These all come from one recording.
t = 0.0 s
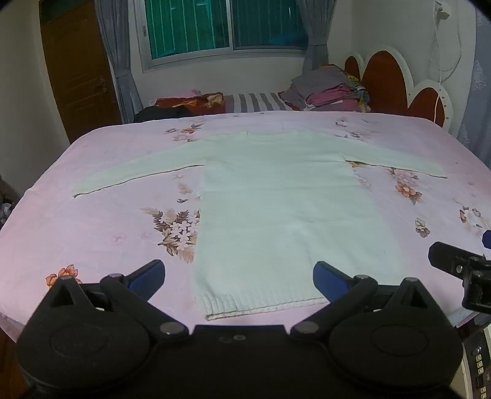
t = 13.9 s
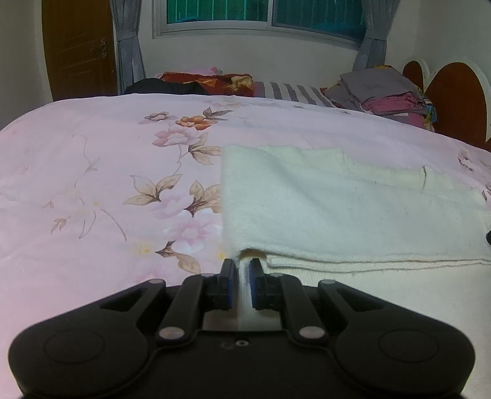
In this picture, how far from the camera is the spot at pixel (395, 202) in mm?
225 millimetres.
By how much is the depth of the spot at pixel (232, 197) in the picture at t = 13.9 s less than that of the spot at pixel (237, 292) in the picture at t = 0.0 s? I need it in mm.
106 millimetres.
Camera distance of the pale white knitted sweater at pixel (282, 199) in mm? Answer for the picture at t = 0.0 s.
462 millimetres.
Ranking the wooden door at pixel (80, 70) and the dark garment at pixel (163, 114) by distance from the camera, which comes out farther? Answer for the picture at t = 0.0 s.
The wooden door.
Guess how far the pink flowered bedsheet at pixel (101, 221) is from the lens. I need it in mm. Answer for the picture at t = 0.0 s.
441 millimetres.
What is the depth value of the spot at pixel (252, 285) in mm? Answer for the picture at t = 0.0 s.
322 millimetres.
